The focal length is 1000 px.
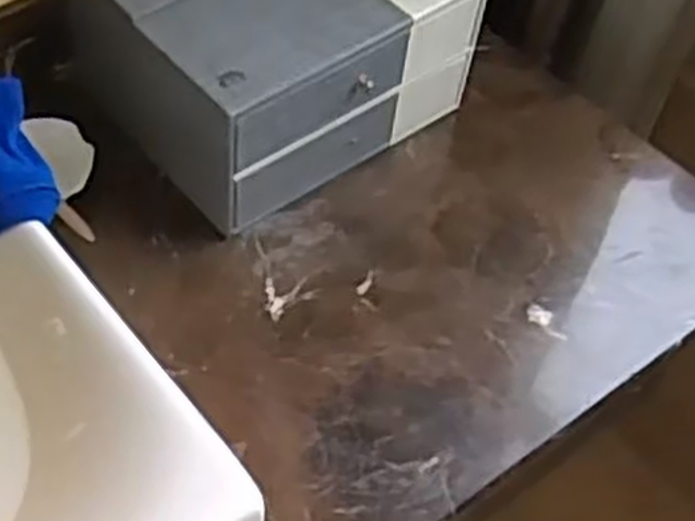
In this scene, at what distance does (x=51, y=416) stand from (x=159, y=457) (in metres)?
0.07

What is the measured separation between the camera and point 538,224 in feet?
2.76

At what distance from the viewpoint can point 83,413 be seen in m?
0.56

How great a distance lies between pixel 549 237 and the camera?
32.79 inches

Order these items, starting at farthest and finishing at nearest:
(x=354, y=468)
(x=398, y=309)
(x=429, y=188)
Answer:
(x=429, y=188)
(x=398, y=309)
(x=354, y=468)

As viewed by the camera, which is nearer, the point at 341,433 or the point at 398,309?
the point at 341,433

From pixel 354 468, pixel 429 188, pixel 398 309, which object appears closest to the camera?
pixel 354 468

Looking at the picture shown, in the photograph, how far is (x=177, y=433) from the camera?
0.54 m

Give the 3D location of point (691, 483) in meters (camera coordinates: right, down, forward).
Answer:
(0.462, 0.305, 1.421)

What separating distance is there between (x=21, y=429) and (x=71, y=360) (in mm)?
56

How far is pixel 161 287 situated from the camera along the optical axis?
751 mm

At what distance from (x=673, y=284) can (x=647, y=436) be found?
2.159 feet

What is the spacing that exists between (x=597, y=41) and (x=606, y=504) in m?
0.70

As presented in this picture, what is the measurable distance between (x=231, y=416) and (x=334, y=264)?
159mm

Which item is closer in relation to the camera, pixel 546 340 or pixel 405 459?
pixel 405 459

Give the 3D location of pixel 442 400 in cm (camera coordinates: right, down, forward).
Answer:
(6.6, 10.0, 72.0)

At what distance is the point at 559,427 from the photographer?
28.57 inches

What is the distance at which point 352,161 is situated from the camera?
84.4cm

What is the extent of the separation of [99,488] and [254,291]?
0.26 metres

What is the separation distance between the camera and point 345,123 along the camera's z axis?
0.80m

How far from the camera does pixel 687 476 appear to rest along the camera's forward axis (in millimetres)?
1419

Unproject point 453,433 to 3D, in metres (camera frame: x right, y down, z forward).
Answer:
(0.072, 0.121, 0.707)
